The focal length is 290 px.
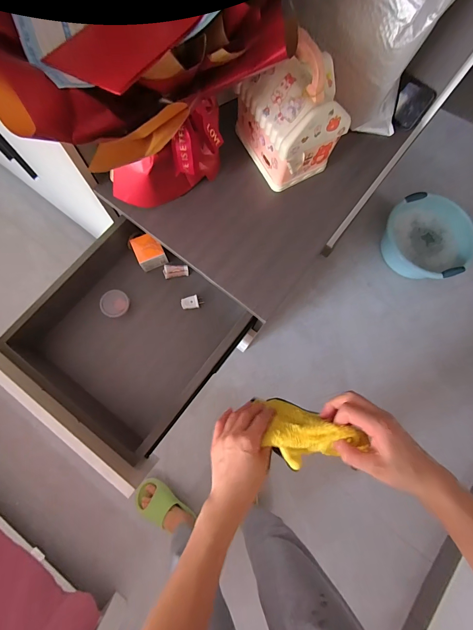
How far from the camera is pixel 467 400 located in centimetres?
117.1

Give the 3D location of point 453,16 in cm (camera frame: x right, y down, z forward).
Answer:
(37.9, -52.1, 50.9)

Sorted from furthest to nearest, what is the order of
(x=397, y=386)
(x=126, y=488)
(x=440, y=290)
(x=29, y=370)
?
(x=440, y=290) > (x=397, y=386) > (x=29, y=370) > (x=126, y=488)

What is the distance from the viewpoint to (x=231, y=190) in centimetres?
59.7

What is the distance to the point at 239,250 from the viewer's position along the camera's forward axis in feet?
1.862

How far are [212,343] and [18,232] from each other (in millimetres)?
1163

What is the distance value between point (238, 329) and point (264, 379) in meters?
0.591

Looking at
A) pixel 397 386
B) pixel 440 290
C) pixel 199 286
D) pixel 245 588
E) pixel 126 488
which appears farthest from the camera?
pixel 440 290

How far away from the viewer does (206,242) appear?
571mm

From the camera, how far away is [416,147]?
139.2 cm

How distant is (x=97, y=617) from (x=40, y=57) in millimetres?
1299

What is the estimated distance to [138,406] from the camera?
67.0cm

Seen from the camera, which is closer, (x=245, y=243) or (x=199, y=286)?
(x=245, y=243)

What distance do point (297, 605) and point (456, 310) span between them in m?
1.281

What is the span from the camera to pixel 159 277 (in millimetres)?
727

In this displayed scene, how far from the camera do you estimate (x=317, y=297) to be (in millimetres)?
1246

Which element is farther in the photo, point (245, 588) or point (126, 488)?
point (245, 588)

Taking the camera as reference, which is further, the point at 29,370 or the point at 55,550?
the point at 55,550

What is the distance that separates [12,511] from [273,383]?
3.392ft

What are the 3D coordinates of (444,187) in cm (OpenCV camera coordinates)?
(98.3, -60.4, 137.9)

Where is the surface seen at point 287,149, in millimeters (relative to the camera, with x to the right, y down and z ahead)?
(88, -283, 499)

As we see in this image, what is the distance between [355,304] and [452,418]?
0.581 metres

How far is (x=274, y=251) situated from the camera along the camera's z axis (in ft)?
1.856
